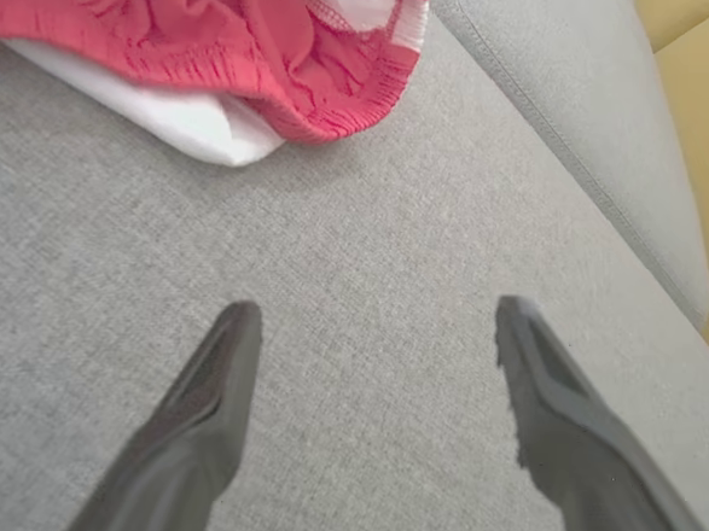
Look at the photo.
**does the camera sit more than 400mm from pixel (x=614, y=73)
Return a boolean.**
true

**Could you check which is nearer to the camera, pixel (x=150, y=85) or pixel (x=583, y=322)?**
Pixel (x=150, y=85).

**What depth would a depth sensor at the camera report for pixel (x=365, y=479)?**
About 173mm from the camera.

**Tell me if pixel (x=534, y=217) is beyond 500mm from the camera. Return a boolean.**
false

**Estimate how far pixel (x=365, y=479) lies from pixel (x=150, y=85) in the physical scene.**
~127mm

